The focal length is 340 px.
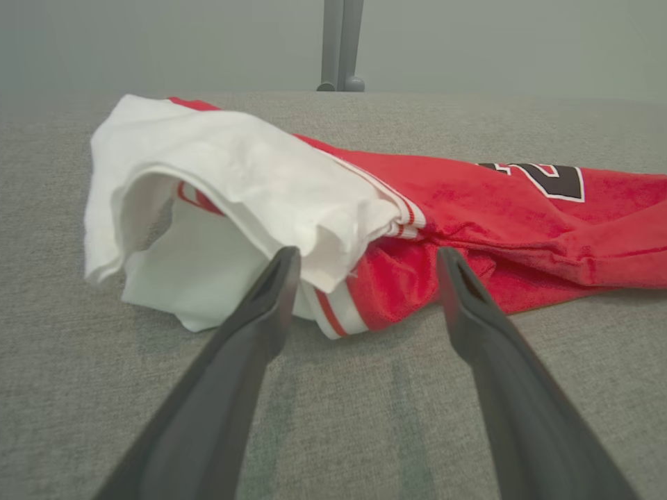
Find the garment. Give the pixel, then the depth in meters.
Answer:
(400, 216), 0.144 meters

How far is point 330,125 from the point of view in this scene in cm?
28.4

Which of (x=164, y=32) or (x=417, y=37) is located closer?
(x=164, y=32)

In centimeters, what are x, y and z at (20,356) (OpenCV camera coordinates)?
(-12.9, 4.4, 14.5)

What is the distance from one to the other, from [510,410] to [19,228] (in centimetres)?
24.1

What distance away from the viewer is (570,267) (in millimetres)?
164

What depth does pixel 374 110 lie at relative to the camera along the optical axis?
0.314 metres

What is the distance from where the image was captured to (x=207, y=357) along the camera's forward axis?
0.070m

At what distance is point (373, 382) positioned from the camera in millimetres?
148

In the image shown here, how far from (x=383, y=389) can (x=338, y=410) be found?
0.021m

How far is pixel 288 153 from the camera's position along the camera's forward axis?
128 millimetres

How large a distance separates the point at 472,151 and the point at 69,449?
0.985 ft

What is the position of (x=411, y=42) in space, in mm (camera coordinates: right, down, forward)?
(147, -390, 611)

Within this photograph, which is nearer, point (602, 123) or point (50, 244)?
point (50, 244)

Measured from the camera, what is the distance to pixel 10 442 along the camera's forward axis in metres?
0.127

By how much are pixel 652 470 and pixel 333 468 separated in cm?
14.0

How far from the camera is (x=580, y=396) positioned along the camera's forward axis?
150 millimetres

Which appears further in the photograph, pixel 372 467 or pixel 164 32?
pixel 164 32
